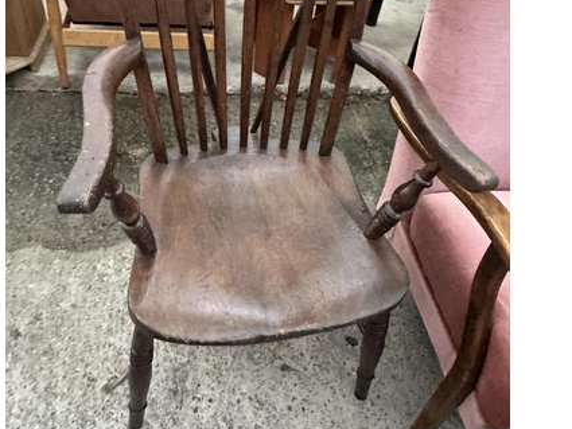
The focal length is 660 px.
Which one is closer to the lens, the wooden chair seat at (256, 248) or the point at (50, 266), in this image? The wooden chair seat at (256, 248).
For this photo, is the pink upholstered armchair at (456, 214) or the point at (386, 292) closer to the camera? The point at (386, 292).
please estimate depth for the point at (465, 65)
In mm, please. Approximately 1149 mm.
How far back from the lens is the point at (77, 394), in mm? Approximately 1308 mm.
